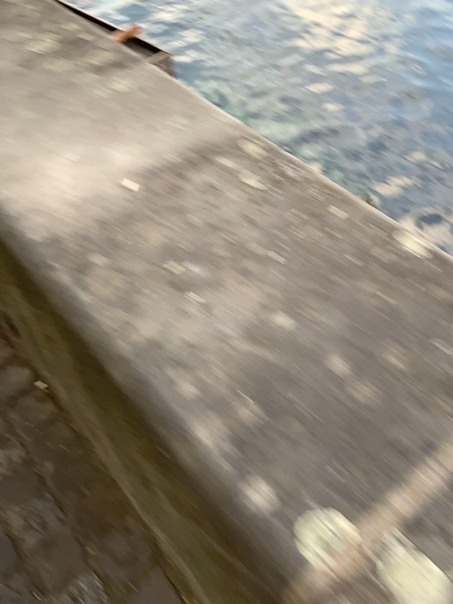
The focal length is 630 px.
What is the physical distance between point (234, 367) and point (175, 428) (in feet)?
0.31

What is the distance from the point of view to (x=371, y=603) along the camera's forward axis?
1.77ft

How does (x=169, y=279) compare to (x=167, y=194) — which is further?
(x=167, y=194)

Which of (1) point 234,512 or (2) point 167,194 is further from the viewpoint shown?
(2) point 167,194

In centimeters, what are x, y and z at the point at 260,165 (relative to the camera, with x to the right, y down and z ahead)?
(5, -21, 96)

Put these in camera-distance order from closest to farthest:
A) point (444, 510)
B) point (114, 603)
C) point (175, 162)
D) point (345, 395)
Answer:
point (444, 510)
point (345, 395)
point (175, 162)
point (114, 603)

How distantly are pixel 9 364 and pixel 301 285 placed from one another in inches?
43.3

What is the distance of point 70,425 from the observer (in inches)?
58.7

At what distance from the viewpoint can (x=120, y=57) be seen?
1.26 metres

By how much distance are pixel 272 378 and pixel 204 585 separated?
53 centimetres

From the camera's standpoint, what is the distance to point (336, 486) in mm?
607

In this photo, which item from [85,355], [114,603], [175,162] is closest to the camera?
[85,355]

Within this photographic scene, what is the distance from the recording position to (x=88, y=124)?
1094mm

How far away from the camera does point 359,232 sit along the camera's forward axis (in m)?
0.84

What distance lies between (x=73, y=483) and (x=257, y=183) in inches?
32.7

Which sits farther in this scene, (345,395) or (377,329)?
(377,329)

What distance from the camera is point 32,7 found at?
1.49 metres

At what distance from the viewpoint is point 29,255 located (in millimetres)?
878

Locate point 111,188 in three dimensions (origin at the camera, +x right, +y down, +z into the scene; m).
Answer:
(-0.18, -0.17, 0.96)

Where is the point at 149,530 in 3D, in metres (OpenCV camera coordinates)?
(-0.15, 0.46, 1.28)

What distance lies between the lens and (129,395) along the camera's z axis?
740 millimetres

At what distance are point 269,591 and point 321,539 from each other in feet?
0.33

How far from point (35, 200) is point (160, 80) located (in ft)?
1.20
